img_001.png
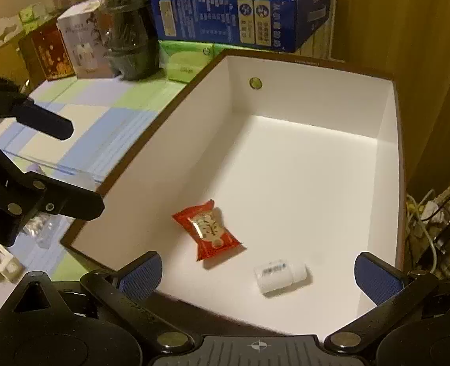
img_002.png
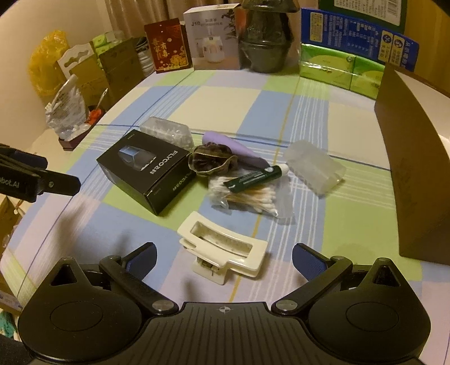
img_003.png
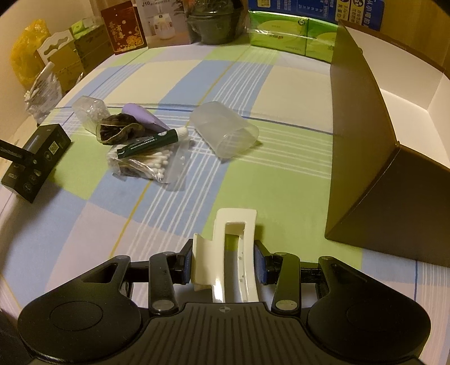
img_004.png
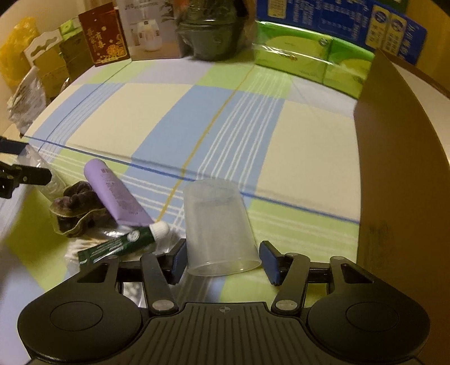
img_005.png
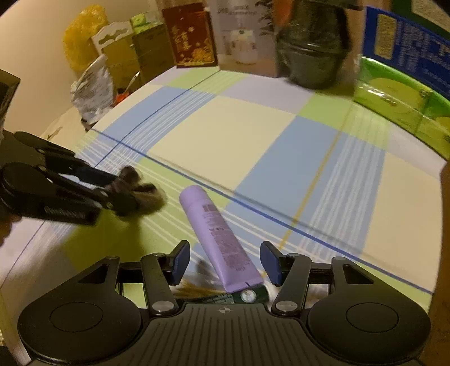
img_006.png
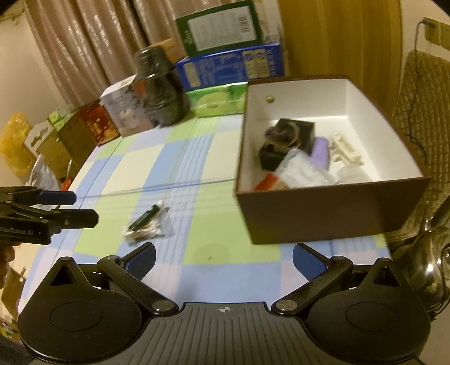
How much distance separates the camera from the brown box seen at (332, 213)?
The brown box seen at (332, 213) sits about 0.227 m away.
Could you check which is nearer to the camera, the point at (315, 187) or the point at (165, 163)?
The nearer one is the point at (315, 187).
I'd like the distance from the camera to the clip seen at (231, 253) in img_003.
0.149 m, roughly.
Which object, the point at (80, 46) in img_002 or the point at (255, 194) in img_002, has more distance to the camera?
The point at (80, 46) in img_002 is more distant.
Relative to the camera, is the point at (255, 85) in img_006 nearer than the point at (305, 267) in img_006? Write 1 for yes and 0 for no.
0
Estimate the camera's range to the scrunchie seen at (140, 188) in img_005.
Depth: 0.217 m.
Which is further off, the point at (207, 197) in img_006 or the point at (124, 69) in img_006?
The point at (124, 69) in img_006, it's more distant.
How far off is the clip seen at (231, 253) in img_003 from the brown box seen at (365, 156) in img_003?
~0.113 m
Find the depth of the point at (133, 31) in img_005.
0.982 m.
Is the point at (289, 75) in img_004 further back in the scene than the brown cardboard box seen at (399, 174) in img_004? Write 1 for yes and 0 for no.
1
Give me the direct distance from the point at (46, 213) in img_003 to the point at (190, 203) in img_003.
approx 0.207 m
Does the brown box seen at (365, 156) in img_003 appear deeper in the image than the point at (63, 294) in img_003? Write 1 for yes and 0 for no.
1
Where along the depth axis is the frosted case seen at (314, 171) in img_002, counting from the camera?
0.245 m, roughly.
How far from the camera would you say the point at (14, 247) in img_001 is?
Maybe 0.357 m.
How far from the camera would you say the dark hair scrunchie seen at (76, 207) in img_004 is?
It's roughly 0.147 m from the lens.
